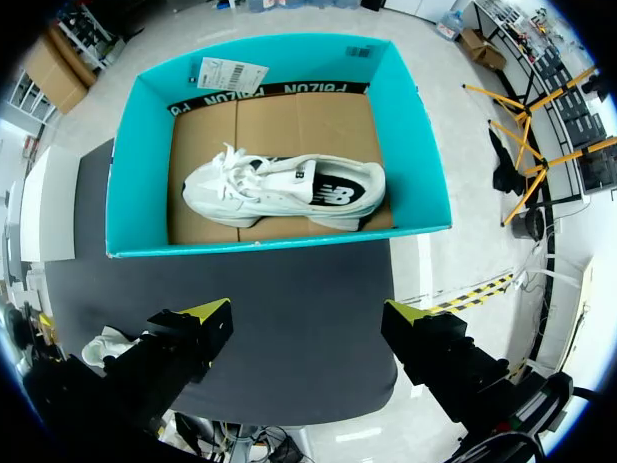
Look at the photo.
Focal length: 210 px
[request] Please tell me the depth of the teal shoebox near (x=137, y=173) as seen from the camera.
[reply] Around 23.2 cm.
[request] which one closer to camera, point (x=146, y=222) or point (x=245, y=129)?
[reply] Point (x=146, y=222) sits closer.
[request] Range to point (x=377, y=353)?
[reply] Looks like 32.9 cm.
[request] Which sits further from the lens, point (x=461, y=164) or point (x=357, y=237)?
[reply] That would be point (x=461, y=164).
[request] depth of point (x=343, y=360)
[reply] Depth: 32.7 cm.
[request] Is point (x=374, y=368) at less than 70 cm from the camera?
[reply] Yes
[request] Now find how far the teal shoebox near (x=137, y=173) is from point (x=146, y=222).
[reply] Around 7.7 cm.
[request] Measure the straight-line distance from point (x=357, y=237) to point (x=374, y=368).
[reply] Estimated: 30.6 cm.
